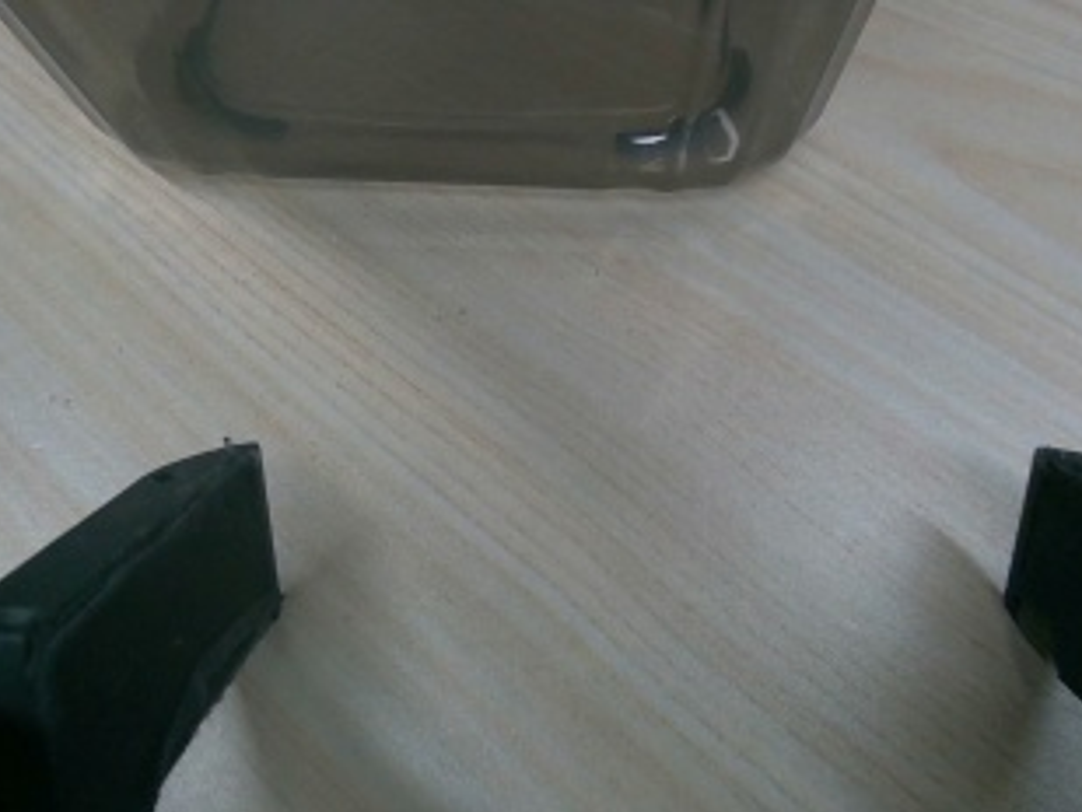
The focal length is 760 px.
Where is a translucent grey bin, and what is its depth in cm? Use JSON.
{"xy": [428, 89], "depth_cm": 14.0}
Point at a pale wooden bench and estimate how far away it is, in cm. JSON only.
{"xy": [569, 474], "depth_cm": 10.6}
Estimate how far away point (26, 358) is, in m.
0.115
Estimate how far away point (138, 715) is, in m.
0.061
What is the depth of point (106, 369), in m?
0.114
